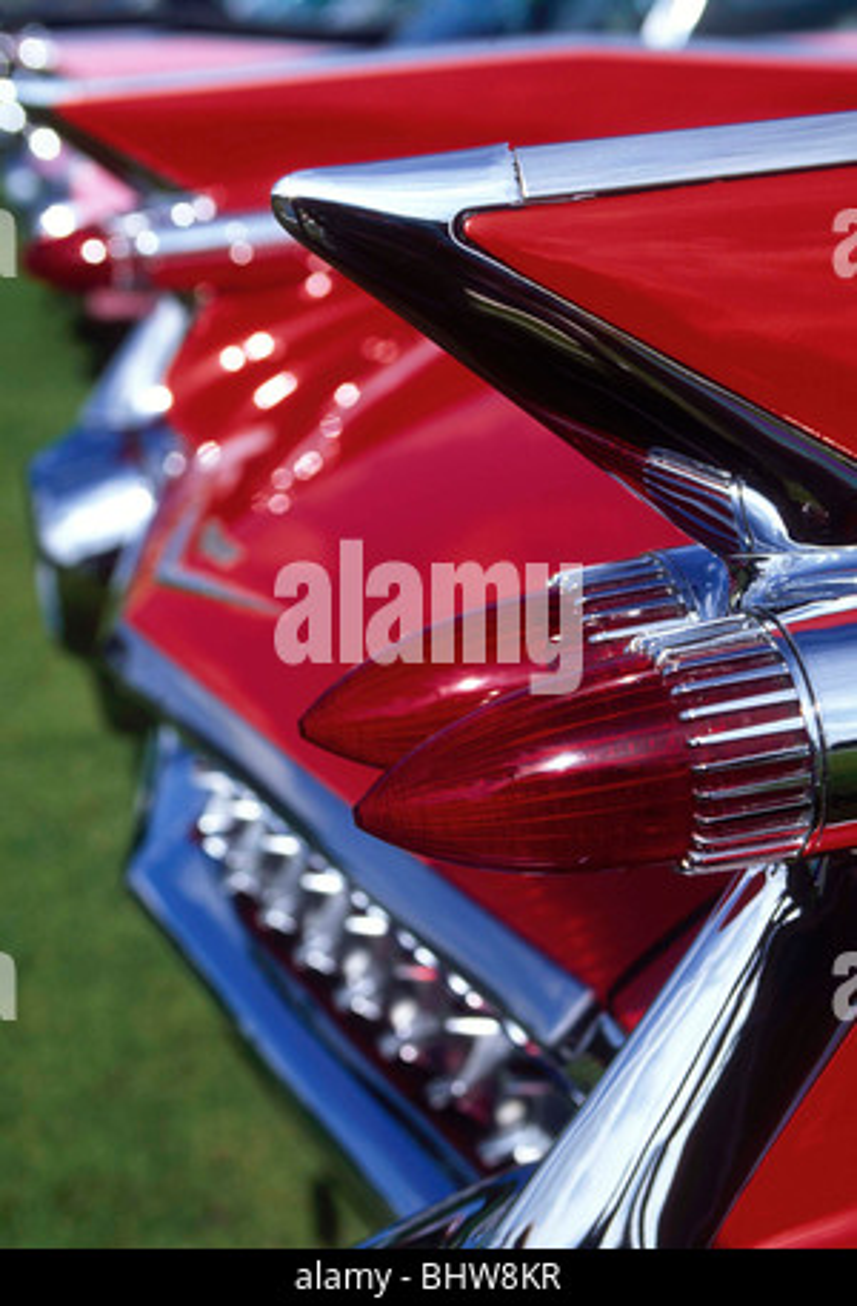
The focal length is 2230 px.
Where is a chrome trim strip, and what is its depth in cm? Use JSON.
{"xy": [369, 855], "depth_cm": 136.1}
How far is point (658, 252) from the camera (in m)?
0.982
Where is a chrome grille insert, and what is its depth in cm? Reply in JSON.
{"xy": [392, 984], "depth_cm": 147.9}
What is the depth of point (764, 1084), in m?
1.073
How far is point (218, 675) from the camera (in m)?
1.488
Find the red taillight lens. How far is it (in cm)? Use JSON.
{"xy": [621, 767], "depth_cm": 100.1}
